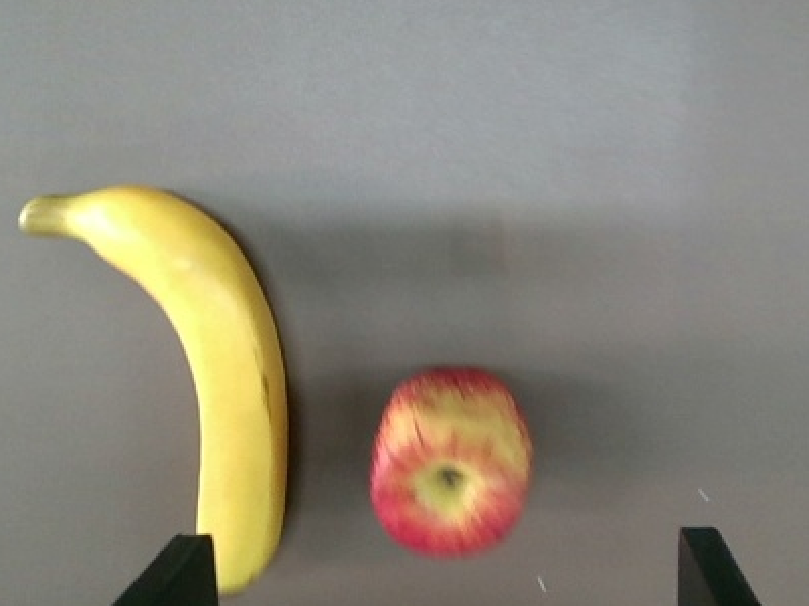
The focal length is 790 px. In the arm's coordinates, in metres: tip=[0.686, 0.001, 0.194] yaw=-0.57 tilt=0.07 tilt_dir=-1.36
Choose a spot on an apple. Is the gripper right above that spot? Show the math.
Apple: at (452, 445)
Spot straight below the gripper: (457, 329)
Error right in the picture ≈ -0.004 m
Error up in the picture ≈ -0.033 m
Picture right, in the arm's axes = (cos(yaw), sin(yaw)) = (cos(-0.57), sin(-0.57)) = (0.842, -0.540)
Picture up, in the arm's axes = (-sin(yaw), cos(yaw)) = (0.540, 0.842)
Move = error right × picture right + error up × picture up = -0.004 × (0.842, -0.540) + (-0.033) × (0.540, 0.842) = (-0.021, -0.026) m
New position = tip + move = (0.686, 0.001) + (-0.021, -0.026) = (0.665, -0.025) m
Length of the move = √((-0.021)² + (-0.026)²) = 0.033 m
Lined up (within 0.02 m)? 0.033 ≥ 0.02, so no
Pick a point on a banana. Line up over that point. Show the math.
Banana: at (142, 229)
Spot straight below the gripper: (457, 329)
Error right in the picture ≈ -0.128 m
Error up in the picture ≈ 0.052 m
Picture right, in the arm's axes = (cos(yaw), sin(yaw)) = (cos(-0.57), sin(-0.57)) = (0.842, -0.540)
Picture up, in the arm's axes = (-sin(yaw), cos(yaw)) = (0.540, 0.842)
Move = error right × picture right + error up × picture up = -0.128 × (0.842, -0.540) + 0.052 × (0.540, 0.842) = (-0.080, 0.113) m
New position = tip + move = (0.686, 0.001) + (-0.080, 0.113) = (0.606, 0.114) m
Length of the move = √((-0.080)² + 0.113²) = 0.138 m
Lined up before moving (within 0.02 m)? 0.138 ≥ 0.02, so no
